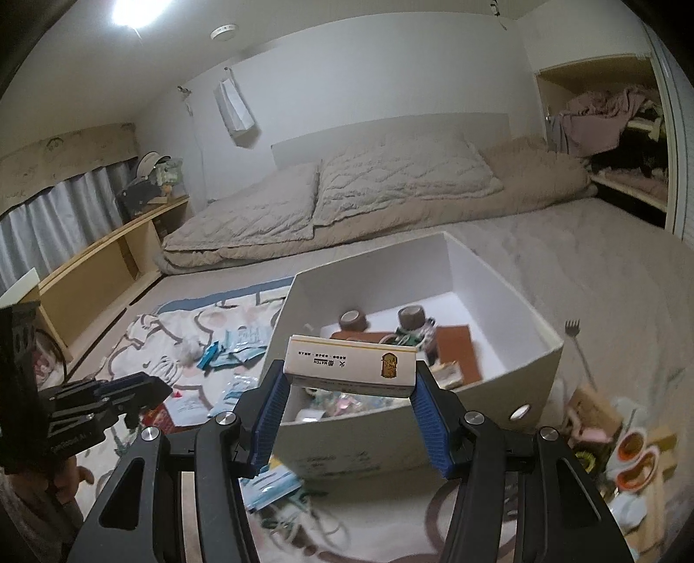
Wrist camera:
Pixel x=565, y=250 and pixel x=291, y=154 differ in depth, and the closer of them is pixel x=565, y=250.
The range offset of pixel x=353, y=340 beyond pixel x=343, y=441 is 21.2 cm.
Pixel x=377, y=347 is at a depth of 10.9 cm.
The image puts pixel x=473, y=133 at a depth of 102.9 cm.
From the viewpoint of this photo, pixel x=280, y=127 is 110.3 cm away.
